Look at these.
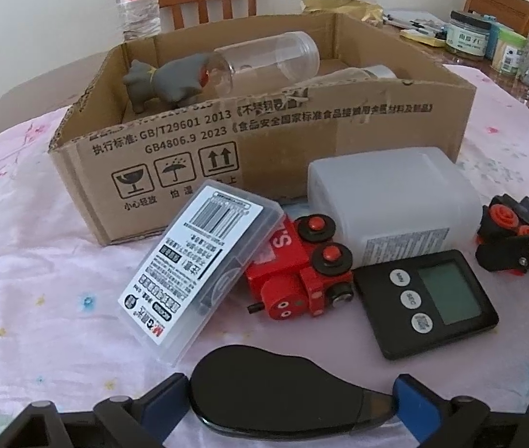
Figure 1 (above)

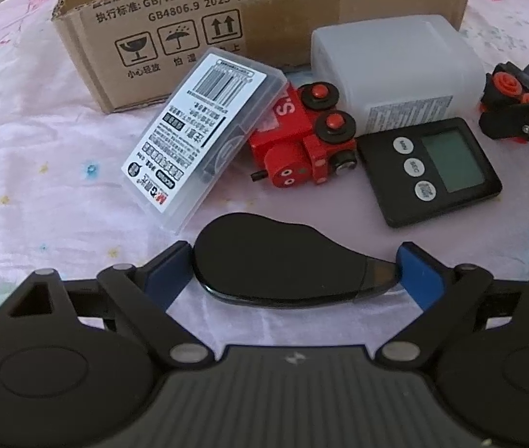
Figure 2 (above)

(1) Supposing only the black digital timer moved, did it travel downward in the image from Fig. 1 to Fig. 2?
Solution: No
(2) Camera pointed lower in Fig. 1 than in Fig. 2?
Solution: No
